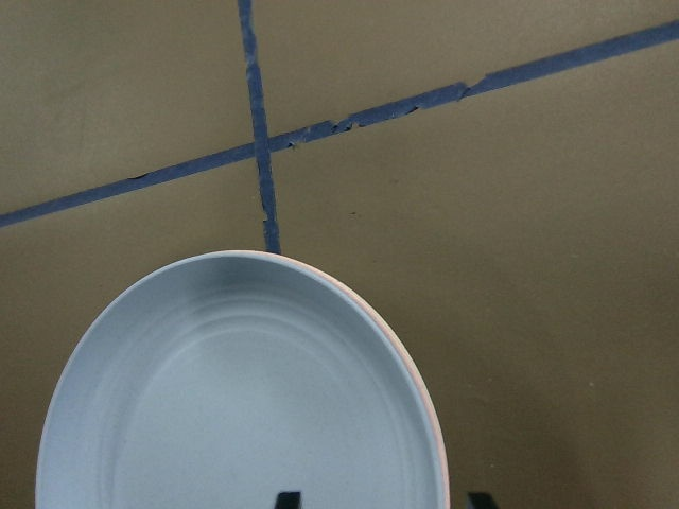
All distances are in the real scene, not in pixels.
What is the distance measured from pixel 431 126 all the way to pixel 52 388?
30.3 cm

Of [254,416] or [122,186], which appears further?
[122,186]

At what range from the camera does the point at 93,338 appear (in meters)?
0.287

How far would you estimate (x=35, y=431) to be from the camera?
1.097 feet

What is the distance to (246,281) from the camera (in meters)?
0.270

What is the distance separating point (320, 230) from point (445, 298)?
0.082 metres

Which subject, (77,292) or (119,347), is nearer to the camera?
(119,347)

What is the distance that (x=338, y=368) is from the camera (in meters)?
0.253

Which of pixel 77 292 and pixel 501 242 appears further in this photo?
pixel 77 292

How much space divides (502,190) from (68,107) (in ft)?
1.053

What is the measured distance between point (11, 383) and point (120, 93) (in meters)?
0.222

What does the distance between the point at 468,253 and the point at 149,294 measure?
18.0 cm

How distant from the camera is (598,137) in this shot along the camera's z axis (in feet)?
0.813

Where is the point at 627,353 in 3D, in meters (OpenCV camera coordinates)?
(0.135, 0.047, 0.231)

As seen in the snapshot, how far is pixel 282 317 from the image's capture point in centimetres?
26.7

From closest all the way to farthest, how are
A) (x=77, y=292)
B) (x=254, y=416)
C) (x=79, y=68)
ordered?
(x=254, y=416), (x=77, y=292), (x=79, y=68)

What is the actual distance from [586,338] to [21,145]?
413 millimetres

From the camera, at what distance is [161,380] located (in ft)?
0.957

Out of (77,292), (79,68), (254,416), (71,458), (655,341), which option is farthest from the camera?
(79,68)

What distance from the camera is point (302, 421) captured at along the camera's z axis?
0.848 ft

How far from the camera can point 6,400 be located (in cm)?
34.7

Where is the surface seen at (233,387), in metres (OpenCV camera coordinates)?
(-0.060, 0.076, 0.276)

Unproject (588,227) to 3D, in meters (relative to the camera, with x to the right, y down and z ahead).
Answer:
(0.123, -0.013, 0.244)
